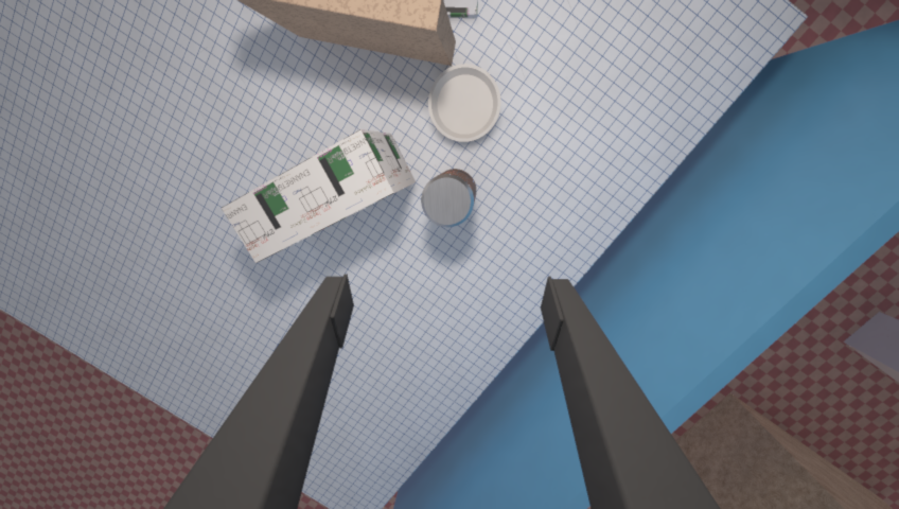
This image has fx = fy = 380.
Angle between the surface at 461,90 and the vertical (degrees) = 90
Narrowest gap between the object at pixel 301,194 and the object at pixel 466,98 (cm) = 6
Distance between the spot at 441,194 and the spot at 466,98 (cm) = 17
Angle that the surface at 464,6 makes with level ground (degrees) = 0
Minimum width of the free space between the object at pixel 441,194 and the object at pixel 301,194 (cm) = 3
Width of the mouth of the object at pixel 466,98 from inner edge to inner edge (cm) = 9
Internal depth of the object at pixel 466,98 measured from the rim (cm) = 2
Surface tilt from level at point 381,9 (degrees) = 0
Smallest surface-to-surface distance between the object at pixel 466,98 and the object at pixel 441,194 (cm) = 4
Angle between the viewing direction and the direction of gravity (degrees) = 17
